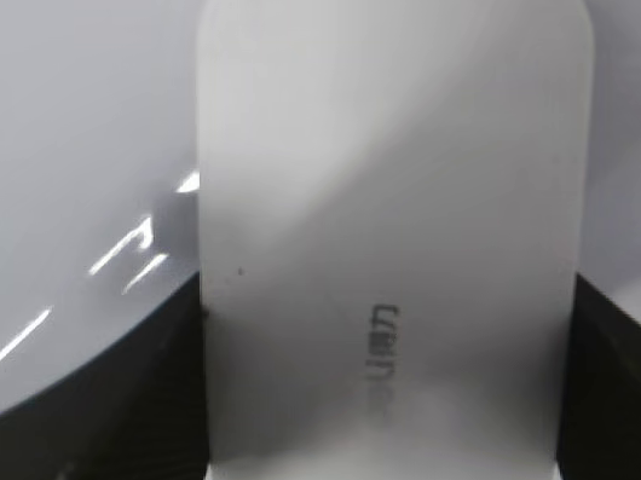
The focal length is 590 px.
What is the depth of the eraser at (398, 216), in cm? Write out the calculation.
Real size ~ 5.9 cm
Edges: (198, 216), (581, 216)
Apparent size = 581 - 198 = 383 px
Depth = focal length * real size / apparent size = 590 * 5.9 / 383 = 9.1 cm
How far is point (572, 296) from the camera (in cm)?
9.8
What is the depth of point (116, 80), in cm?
13.2
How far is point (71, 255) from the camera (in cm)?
14.1
